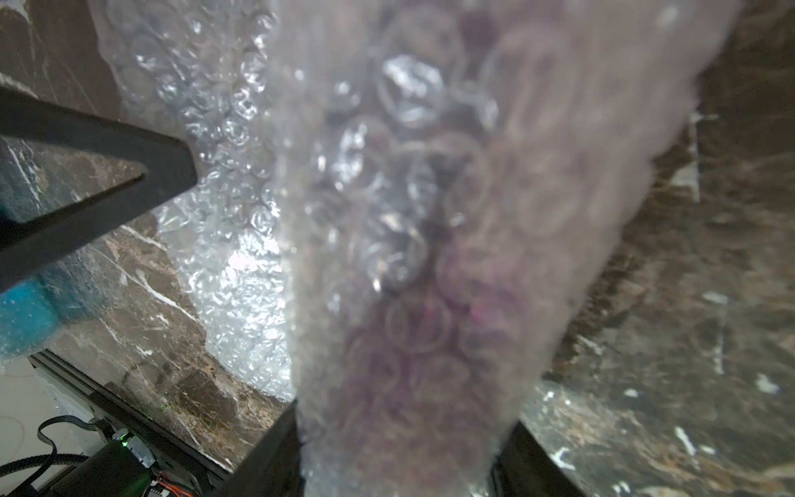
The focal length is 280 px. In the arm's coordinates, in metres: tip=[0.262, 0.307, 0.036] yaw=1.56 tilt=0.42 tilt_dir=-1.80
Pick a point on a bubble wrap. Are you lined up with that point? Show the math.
Bubble wrap: at (183, 52)
Spot straight below the gripper: (422, 352)
Error right in the picture: about -0.094 m
Error up in the picture: about 0.107 m
Picture right, in the arm's axes = (cos(yaw), sin(yaw)) = (cos(1.56), sin(1.56)) = (0.011, 1.000)
Picture up, in the arm's axes = (-sin(yaw), cos(yaw)) = (-1.000, 0.011)
Move = error right * picture right + error up * picture up = -0.094 * (0.011, 1.000) + 0.107 * (-1.000, 0.011) = (-0.108, -0.093) m
New position = tip + move = (0.262, 0.307) + (-0.108, -0.093) = (0.154, 0.214) m
Length of the move = sqrt((-0.108)^2 + (-0.093)^2) = 0.143 m
Lined up (within 0.02 m)? 0.143 >= 0.02, so no
